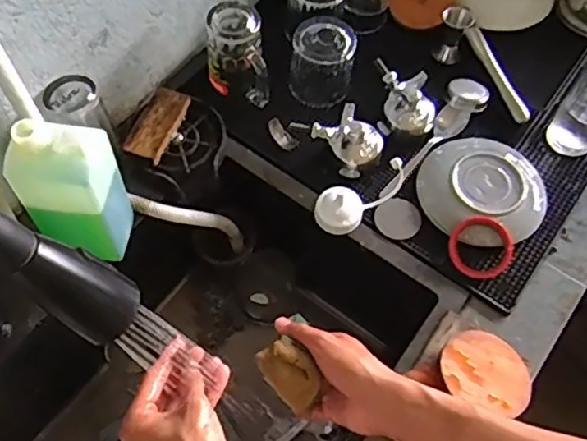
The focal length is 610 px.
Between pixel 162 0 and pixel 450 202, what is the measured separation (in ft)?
1.46

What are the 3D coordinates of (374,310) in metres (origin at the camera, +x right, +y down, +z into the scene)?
(0.115, 0.126, 0.867)

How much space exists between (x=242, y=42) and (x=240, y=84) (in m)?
0.08

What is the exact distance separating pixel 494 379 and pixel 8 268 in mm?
506

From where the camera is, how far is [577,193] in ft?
2.69

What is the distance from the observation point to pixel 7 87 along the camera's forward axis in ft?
1.98

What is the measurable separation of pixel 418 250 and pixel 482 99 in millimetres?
252

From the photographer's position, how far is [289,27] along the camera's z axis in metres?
0.92

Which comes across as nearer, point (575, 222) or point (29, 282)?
point (29, 282)

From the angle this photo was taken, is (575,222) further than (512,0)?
No

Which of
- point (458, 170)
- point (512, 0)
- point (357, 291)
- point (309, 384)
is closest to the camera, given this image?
point (309, 384)

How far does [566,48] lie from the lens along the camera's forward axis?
0.97 m

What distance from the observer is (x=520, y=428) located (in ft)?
1.70

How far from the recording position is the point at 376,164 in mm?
803

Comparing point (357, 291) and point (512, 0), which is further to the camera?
point (512, 0)

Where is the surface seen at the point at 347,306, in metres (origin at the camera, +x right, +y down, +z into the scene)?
(0.080, 0.126, 0.904)

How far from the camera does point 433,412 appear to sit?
1.759ft

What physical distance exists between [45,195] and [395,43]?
0.58 meters

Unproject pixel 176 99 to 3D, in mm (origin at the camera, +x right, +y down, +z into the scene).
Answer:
(-153, -159, 796)

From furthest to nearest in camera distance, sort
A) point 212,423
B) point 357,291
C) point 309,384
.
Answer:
point 357,291, point 309,384, point 212,423

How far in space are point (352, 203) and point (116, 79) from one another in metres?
0.34

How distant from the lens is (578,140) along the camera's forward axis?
0.82 meters

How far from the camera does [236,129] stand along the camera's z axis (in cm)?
83.5
